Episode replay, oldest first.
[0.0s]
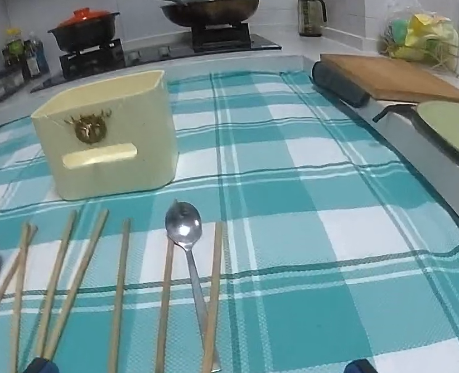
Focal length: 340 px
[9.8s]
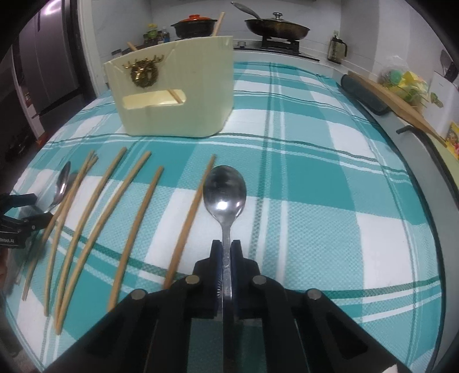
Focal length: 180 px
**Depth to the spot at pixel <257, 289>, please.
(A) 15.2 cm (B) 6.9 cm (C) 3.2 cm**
B

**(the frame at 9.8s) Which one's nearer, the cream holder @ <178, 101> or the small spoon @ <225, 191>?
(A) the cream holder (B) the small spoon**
B

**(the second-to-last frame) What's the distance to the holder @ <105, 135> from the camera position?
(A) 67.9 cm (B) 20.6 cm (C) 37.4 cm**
C

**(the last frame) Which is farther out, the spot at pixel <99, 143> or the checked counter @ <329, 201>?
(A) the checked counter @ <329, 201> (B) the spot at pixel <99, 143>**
B

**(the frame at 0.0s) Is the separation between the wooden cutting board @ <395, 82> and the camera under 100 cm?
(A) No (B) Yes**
B

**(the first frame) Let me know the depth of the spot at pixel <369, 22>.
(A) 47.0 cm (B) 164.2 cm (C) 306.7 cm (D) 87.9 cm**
D

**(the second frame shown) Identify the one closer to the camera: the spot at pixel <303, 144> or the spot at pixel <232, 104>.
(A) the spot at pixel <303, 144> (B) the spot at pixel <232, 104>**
A

